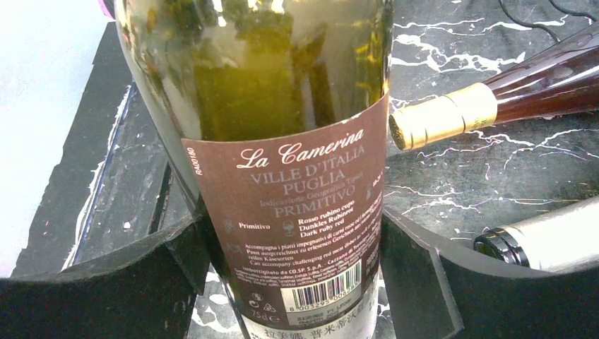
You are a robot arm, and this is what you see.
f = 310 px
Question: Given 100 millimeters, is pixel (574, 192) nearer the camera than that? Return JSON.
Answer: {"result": false}

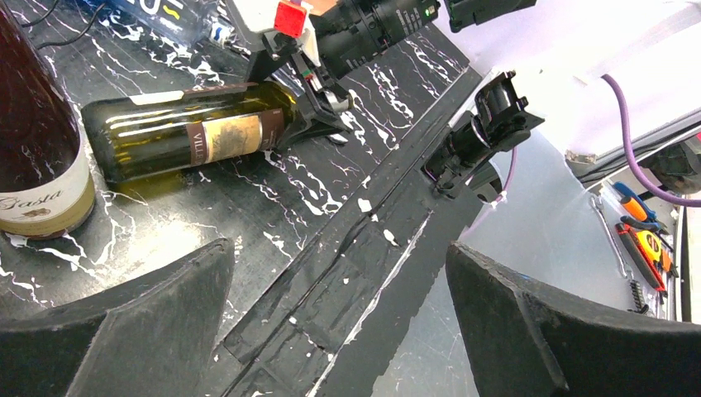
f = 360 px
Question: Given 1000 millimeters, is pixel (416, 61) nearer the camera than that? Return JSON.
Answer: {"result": true}

